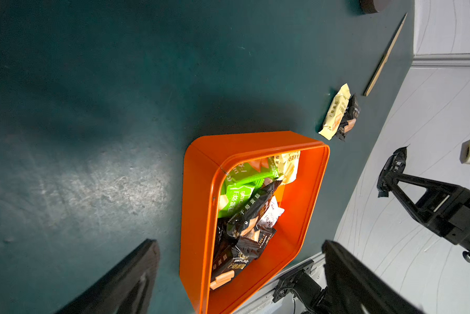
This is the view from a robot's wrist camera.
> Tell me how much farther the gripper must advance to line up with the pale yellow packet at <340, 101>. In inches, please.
I'd say 9.7 inches.
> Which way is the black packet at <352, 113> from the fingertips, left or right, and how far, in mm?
218 millimeters to the right to line up with the black packet at <352, 113>.
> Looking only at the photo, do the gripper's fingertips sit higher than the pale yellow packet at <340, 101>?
No.
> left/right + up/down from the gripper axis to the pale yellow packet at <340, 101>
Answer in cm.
To center the pale yellow packet at <340, 101> on the tool axis, the gripper moves 17.2 centimeters to the right and 2.4 centimeters up.
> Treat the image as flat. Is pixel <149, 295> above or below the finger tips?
In the image, pixel <149, 295> is below the finger tips.
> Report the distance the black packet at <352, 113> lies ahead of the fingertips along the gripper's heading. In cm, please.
27.7 centimeters more.
